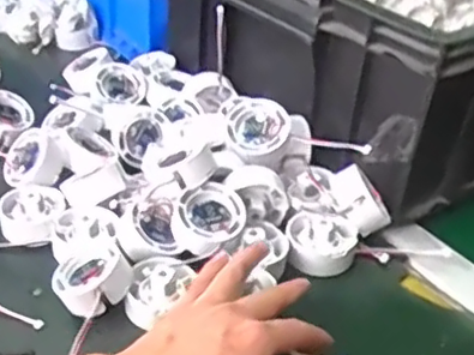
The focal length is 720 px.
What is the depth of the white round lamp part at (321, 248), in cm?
56.5
